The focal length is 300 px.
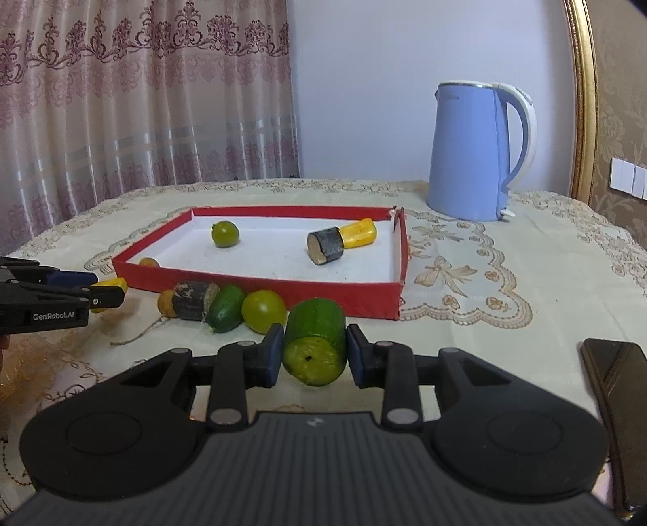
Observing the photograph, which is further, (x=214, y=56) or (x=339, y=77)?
(x=339, y=77)

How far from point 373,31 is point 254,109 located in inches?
25.82

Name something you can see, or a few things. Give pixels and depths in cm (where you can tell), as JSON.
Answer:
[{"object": "dark phone", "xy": [618, 372]}, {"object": "dark cut cylinder", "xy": [325, 244], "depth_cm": 31.7}, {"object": "blue kettle", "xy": [478, 151], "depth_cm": 40.7}, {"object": "curtain", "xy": [141, 93], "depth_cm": 85.2}]

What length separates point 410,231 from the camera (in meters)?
0.408

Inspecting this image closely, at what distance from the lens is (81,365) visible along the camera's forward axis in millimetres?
176

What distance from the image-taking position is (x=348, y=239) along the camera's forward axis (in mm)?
355

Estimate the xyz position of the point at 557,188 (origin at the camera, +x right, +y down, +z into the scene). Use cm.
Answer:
(85.2, -23.5, 77.8)

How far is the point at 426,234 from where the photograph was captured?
39.6 centimetres

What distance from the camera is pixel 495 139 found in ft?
1.281

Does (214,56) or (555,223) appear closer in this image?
(555,223)

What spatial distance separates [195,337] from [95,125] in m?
1.014

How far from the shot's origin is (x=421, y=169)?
117.8cm

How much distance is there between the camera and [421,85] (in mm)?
1024

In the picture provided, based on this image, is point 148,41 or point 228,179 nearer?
point 148,41

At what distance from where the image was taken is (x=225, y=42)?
1.041 metres

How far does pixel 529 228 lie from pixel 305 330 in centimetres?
46.1

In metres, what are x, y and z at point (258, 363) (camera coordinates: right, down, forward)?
(-0.017, 0.034, 0.090)

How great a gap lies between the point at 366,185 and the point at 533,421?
2.146 feet
